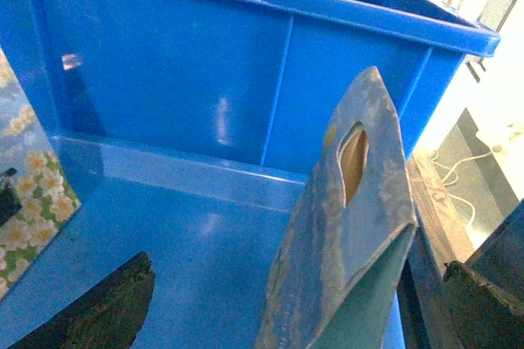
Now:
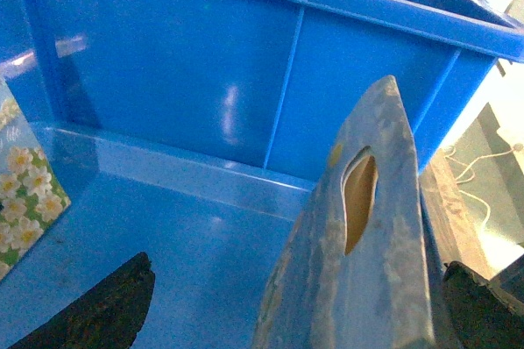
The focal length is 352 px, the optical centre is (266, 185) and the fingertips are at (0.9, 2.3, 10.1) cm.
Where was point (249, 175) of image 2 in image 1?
[247, 172]
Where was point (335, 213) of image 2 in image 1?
[334, 180]
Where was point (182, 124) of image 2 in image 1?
[181, 127]
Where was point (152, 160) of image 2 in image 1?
[153, 163]
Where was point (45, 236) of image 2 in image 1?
[59, 234]
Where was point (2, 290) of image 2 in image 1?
[23, 284]
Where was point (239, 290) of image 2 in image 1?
[243, 278]
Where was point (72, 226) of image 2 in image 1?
[83, 226]
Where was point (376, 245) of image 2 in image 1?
[371, 184]
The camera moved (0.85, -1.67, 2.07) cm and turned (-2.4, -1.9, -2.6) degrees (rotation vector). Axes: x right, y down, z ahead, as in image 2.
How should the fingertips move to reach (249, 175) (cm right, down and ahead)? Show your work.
In image 1: (247, 172)
Lens distortion: small
Without the rotation = (247, 172) rotated by (2.4, 1.9, 2.6) degrees = (260, 157)
Shift in y = 157 - 175 = -18 px
Pixels from centre = 157 - 185 = -28 px
Depth = (focal length · move down - pixels from centre · move ahead) / shift = (352 · (-1.67) - (-28) · 2.07) / (-18) = (-587.84 - (-57.96)) / (-18) = -529.88 / (-18) = 29.4 cm
Right of the camera = (x - centre x) · depth / focal length = (249 - 266) · 29.4 / 352 = -1.4 cm
Down from the camera = (y - centre y) · depth / focal length = (175 - 185) · 29.4 / 352 = -0.8 cm
Offset = (right, down, depth) - fingertips = (-1.4, -0.8, 29.4) - (0.9, 2.3, 10.1) = (-2.3, -3.1, 19.3) cm
Is that point where the fingertips would close? no
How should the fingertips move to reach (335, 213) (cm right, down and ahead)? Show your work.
In image 1: (334, 180)
Lens distortion: small
Without the rotation = (334, 180) rotated by (2.4, 1.9, 2.6) degrees = (347, 169)
Shift in y = 169 - 213 = -44 px
Pixels from centre = 169 - 185 = -16 px
Depth = (focal length · move down - pixels from centre · move ahead) / shift = (352 · (-1.67) - (-16) · 2.07) / (-44) = (-587.84 - (-33.12)) / (-44) = -554.72 / (-44) = 12.6 cm
Right of the camera = (x - centre x) · depth / focal length = (335 - 266) · 12.6 / 352 = 2.5 cm
Down from the camera = (y - centre y) · depth / focal length = (213 - 185) · 12.6 / 352 = 1.0 cm
Offset = (right, down, depth) - fingertips = (2.5, 1.0, 12.6) - (0.9, 2.3, 10.1) = (1.6, -1.3, 2.5) cm
Is that point where the fingertips would close? no
